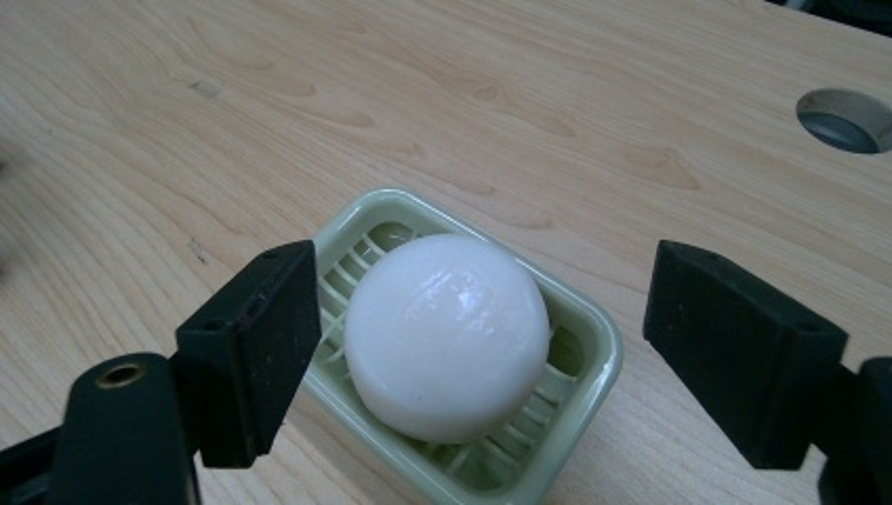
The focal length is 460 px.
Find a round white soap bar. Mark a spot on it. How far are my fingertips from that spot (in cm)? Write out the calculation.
Where the fingertips would meet: pixel (481, 278), depth ≈ 11.2 cm
Round white soap bar: pixel (449, 333), depth ≈ 13.6 cm
Ahead = object depth - fingertip depth = 13.6 - 11.2 = 2.4 cm
Right of the fingertips ≈ -0.8 cm
Down from the fingertips ≈ 1.8 cm
Total distance = √(ahead² + right² + down²) = √(2.4² + (-0.8)² + 1.8²) = 3.1 cm
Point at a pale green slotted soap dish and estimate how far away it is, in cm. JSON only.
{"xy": [583, 394], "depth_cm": 14.4}
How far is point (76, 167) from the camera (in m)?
0.259
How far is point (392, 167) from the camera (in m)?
0.243
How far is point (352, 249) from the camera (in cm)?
19.2
